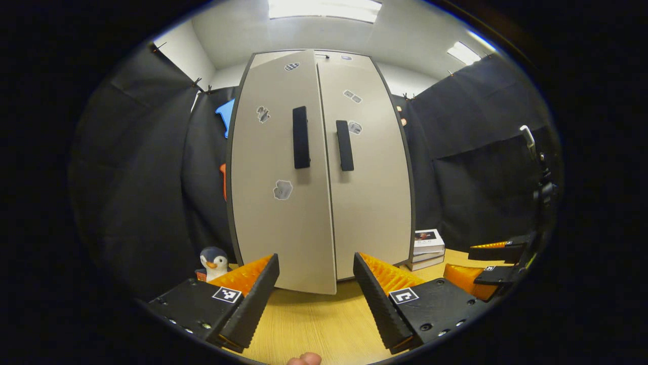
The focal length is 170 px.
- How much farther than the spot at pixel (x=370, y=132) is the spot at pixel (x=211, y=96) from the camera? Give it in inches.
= 17.6
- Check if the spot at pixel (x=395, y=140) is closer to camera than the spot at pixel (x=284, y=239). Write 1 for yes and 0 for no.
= 0
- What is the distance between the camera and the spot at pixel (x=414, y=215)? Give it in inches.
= 17.5
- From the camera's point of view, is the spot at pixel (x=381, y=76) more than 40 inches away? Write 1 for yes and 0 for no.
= 0
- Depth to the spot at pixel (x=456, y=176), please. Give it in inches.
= 32.9
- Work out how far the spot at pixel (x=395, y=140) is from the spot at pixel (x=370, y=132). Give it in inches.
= 3.7
